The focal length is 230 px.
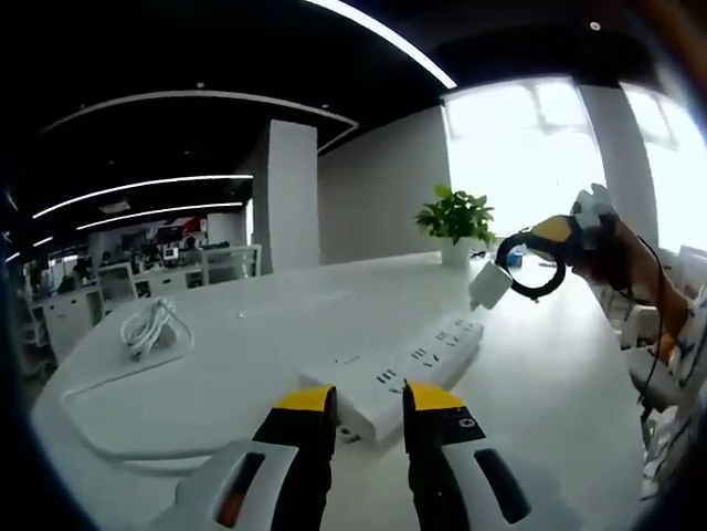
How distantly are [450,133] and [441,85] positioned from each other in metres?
0.672

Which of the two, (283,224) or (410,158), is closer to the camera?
(410,158)

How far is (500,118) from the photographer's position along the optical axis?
1.740m

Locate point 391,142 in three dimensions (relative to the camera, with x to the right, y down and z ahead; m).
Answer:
(0.372, -1.827, 2.731)

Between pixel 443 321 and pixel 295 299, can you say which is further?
pixel 295 299

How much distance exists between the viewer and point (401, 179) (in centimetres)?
275.7

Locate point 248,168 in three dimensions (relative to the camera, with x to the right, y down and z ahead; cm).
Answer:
(-194.9, -185.2, 326.9)

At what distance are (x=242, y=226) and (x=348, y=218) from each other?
8.816 ft

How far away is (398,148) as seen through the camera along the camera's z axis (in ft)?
8.821

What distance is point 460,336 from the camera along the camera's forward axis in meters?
0.230

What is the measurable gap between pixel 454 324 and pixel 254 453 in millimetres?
244

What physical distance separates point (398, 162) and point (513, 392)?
3047mm

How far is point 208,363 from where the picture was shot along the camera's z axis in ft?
0.771

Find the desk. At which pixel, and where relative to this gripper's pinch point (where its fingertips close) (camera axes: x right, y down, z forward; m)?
(276, 332), offset (-0.135, 0.034, 0.221)

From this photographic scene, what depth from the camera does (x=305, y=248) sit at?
3299 millimetres

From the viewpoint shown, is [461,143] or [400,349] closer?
[400,349]

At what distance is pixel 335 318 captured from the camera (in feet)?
1.339

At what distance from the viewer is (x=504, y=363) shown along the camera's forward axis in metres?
0.213
